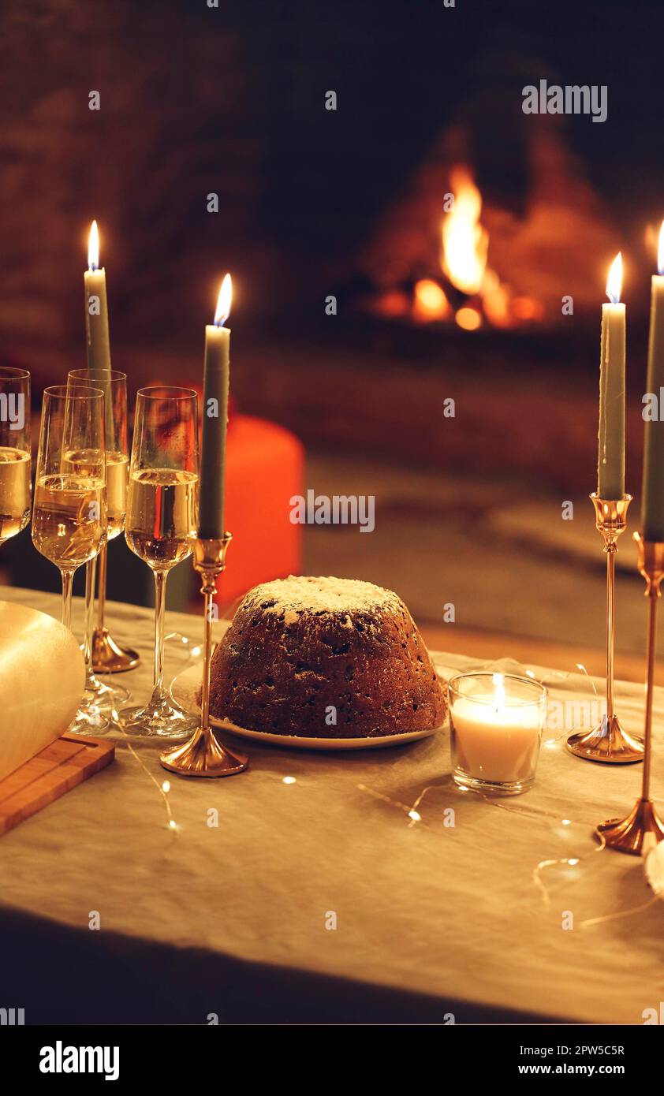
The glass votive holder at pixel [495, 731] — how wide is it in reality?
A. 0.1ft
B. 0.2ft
B
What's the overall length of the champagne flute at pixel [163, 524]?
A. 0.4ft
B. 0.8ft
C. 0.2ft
B
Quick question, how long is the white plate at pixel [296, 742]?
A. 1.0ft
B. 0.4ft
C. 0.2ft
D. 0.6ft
D
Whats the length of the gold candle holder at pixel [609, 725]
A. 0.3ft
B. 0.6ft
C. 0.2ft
B
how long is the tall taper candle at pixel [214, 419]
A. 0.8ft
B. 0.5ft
B
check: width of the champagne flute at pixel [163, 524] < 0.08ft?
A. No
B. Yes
A
